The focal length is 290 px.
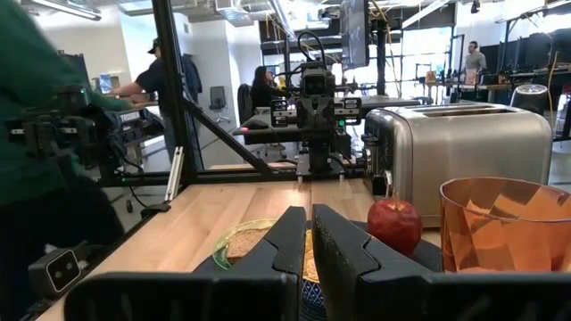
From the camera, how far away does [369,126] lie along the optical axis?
0.62 meters

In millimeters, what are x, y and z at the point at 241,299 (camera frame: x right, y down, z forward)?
(-5, 17, 35)

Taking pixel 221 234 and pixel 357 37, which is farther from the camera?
pixel 357 37

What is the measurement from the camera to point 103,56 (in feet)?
15.28

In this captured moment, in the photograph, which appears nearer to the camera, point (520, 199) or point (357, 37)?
point (520, 199)

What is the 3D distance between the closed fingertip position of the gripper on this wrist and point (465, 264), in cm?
18.2

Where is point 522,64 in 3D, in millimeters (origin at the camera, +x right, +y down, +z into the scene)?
(3435, -1408, 4126)

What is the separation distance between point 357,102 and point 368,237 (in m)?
0.54

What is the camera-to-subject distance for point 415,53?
471.4cm

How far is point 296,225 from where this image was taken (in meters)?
0.08

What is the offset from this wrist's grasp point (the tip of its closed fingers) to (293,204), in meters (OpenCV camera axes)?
(0.012, 0.072, 0.515)

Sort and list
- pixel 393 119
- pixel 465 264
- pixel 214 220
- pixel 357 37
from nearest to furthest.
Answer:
pixel 465 264
pixel 393 119
pixel 214 220
pixel 357 37

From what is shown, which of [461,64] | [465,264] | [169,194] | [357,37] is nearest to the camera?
[465,264]

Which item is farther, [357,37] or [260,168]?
[357,37]

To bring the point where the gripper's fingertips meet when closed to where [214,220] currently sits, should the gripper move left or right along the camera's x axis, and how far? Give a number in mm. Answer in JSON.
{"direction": "left", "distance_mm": 147}

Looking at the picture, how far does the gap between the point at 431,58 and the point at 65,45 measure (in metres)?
5.86

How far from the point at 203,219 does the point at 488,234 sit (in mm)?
491

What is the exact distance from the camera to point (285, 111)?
0.60 m

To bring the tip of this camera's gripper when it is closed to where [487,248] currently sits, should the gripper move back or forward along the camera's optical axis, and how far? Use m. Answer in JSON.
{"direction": "forward", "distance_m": 0.095}

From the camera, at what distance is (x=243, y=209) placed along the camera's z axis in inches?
24.29

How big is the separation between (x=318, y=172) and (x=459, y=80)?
477.7 cm

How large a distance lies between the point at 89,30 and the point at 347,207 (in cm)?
554.3

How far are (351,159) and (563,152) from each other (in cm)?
420.3

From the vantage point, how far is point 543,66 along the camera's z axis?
154.08 inches

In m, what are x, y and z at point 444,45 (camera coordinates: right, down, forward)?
(2.611, -1.904, 4.653)

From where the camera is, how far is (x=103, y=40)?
4624mm

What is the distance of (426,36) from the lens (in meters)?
4.68
